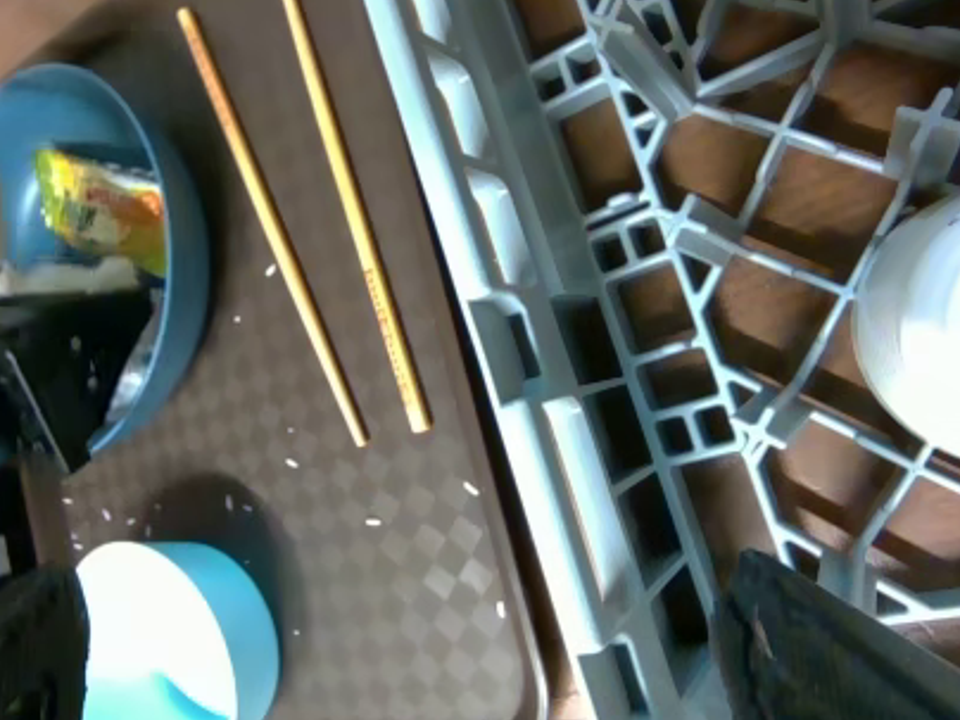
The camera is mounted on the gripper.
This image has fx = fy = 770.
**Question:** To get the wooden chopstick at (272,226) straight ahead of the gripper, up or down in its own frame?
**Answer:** To aim directly at the wooden chopstick at (272,226), the end effector must shift, in its own frame, down.

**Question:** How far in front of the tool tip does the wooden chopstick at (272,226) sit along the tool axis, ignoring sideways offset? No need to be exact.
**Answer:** Along the gripper's pointing direction, the wooden chopstick at (272,226) lies ahead of the fingertips by 0.28 metres.

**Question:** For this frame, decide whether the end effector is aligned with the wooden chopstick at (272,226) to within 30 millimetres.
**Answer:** nope

